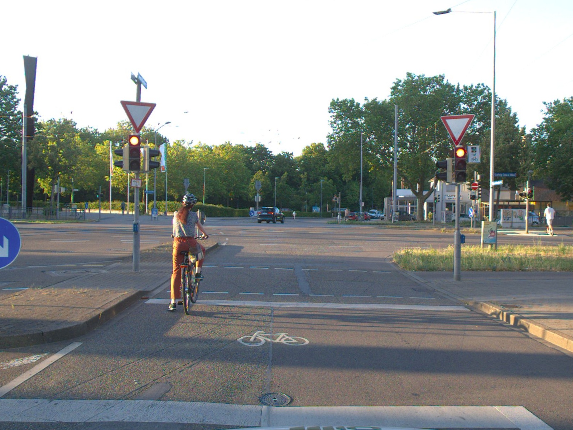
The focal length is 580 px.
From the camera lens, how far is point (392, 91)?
68.5m

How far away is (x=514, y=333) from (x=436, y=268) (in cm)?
872

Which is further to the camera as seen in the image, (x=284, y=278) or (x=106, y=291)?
(x=284, y=278)

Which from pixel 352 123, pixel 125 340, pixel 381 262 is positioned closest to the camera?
pixel 125 340

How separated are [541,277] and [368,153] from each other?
5213 cm

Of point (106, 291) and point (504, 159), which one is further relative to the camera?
point (504, 159)

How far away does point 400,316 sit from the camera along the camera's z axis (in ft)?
29.4

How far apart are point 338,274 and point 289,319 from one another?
6383 mm

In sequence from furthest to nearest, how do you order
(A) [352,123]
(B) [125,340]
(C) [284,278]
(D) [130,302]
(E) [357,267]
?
1. (A) [352,123]
2. (E) [357,267]
3. (C) [284,278]
4. (D) [130,302]
5. (B) [125,340]

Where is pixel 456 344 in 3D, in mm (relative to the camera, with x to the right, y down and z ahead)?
(2115, 1539, 7155)

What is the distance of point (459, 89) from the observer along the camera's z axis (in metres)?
68.9

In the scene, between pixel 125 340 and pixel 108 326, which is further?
pixel 108 326

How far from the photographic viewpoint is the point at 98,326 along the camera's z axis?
770 cm

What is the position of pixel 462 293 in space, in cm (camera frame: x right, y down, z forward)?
(364, 155, 1184)

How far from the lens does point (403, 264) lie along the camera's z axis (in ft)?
56.7

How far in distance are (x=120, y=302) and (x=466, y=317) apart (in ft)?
17.8

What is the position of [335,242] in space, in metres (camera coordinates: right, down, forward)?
(2.30, 1.22, 27.19)

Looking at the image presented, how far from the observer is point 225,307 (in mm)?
9467

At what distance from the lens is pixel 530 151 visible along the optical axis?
71.0 meters

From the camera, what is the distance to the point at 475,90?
6749 cm

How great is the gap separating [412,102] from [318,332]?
5760 centimetres

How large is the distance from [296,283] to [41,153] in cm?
5361

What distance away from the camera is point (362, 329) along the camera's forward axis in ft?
26.0
